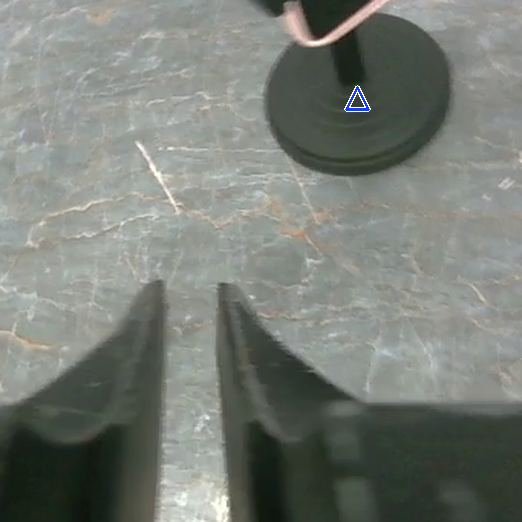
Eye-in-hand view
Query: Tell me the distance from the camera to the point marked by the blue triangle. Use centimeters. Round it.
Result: 35
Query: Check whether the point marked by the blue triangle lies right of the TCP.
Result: yes
